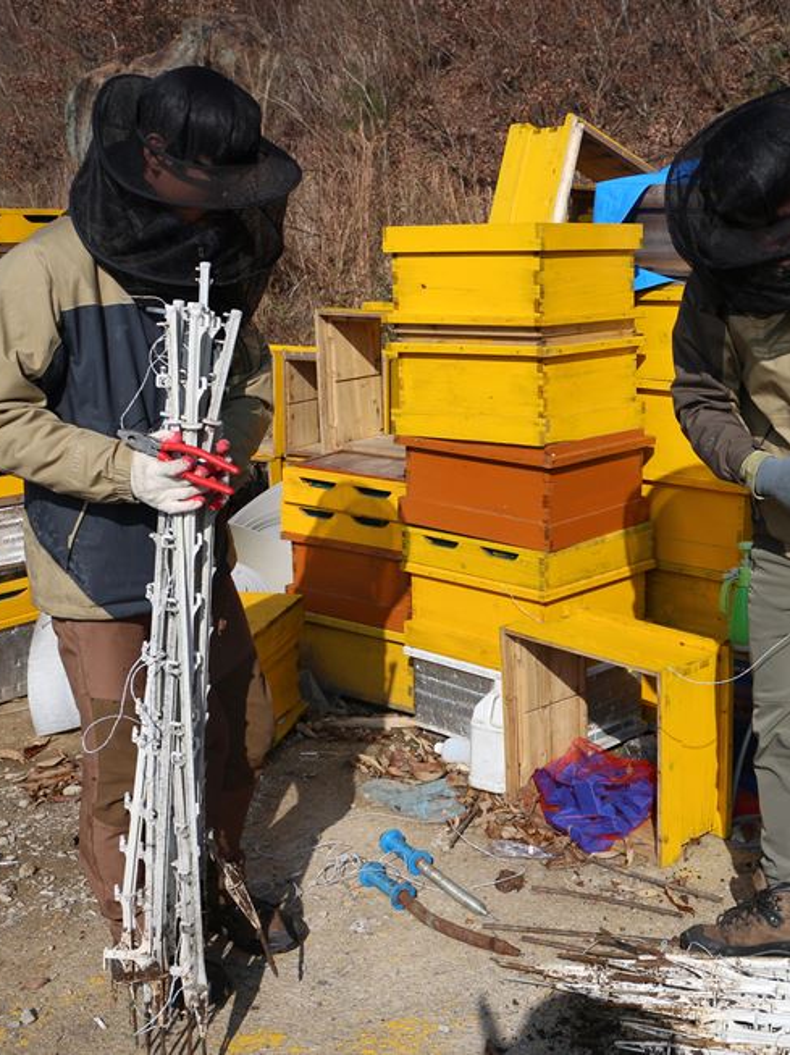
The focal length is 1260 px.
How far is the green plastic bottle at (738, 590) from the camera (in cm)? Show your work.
Edges: (743, 542), (740, 652)
Actual size parallel to the image plane ≈ 36.2 cm
Apparent size = √((743 - 740)² + (652 - 542)²) = 110 px
Depth = focal length × actual size / apparent size = 1260 × 36.2 / 110 = 414.7 cm
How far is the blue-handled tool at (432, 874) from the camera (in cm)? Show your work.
Edges: (381, 834), (488, 917)
Actual size parallel to the image plane ≈ 46.5 cm
Apparent size = √((488 - 381)² + (917 - 834)²) = 135 px
Depth = focal length × actual size / apparent size = 1260 × 46.5 / 135 = 434.0 cm
